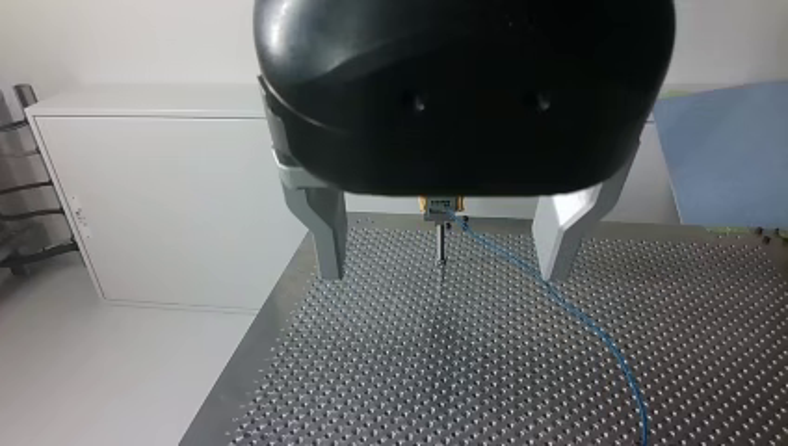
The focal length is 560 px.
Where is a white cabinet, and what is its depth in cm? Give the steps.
Location: (168, 214)
Edges: (136, 84), (211, 306)
Span in pixels = √((211 − 136)² + (306 − 84)²) = 234 px
True span ≈ 74.8 cm
Depth = focal length × true span / span in pixels = 560 × 74.8 / 234 = 179.0 cm
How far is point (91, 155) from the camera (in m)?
1.693
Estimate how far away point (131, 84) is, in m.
1.791
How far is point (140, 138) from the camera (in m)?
1.633
